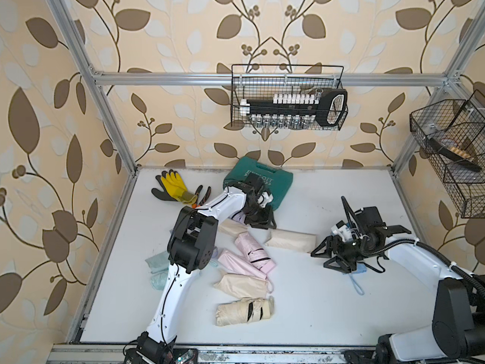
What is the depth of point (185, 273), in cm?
63.4
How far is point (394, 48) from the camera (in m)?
0.870
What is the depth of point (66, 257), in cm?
84.4
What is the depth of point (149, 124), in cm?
109.6
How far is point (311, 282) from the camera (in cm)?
91.1
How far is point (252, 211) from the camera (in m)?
0.902
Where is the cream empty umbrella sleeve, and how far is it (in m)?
(244, 284), 0.882 m
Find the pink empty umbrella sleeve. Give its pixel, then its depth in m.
(232, 264), 0.907 m
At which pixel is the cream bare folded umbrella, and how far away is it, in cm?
(245, 309), 80.9 cm
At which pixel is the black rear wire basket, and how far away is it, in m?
(274, 97), 0.823 m
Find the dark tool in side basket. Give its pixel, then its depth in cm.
(450, 155), 75.5 cm
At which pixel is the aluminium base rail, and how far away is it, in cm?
(76, 363), 77.1 cm
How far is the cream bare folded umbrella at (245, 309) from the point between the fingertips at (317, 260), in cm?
26.4
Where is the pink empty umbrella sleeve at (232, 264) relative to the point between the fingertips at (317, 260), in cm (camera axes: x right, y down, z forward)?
-26.5, 2.4, 4.7
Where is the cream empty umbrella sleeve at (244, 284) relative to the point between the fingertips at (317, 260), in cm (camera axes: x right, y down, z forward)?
-22.8, 8.2, 2.2
